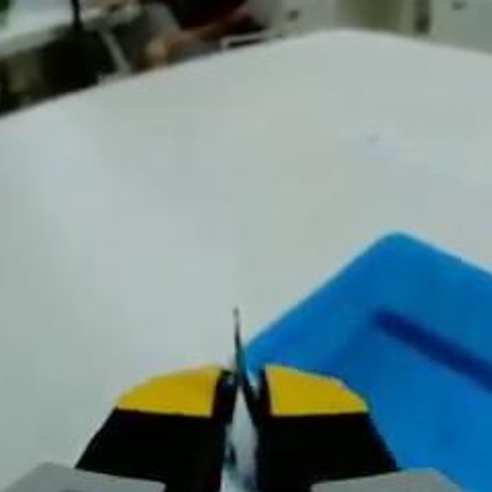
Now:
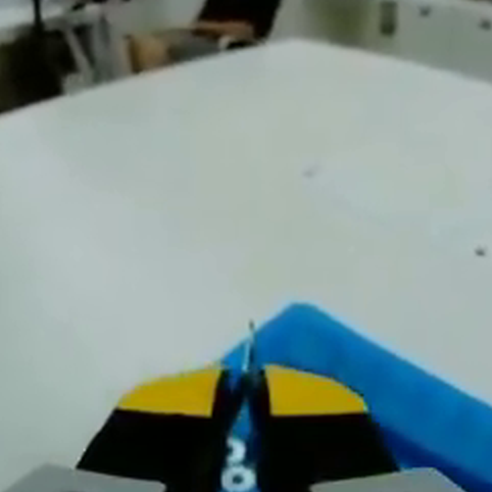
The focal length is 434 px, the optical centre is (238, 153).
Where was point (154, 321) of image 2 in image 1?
[233, 272]
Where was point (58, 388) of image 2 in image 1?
[137, 341]
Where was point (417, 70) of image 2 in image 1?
[459, 53]
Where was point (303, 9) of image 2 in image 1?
[336, 6]
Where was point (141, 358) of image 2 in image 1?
[224, 307]
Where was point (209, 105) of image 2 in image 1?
[262, 85]
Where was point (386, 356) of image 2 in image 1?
[478, 277]
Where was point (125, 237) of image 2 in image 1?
[195, 199]
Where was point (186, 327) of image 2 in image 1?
[267, 277]
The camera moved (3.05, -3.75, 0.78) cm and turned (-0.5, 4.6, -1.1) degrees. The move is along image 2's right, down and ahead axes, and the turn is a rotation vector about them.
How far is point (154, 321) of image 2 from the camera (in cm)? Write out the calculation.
Same point in image 1: (233, 272)
Lens distortion: too large to triangulate
Estimated depth ≈ 28.0 cm
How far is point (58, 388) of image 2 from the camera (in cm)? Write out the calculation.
Same point in image 1: (137, 341)
Lens distortion: too large to triangulate
Estimated depth ≈ 22.3 cm
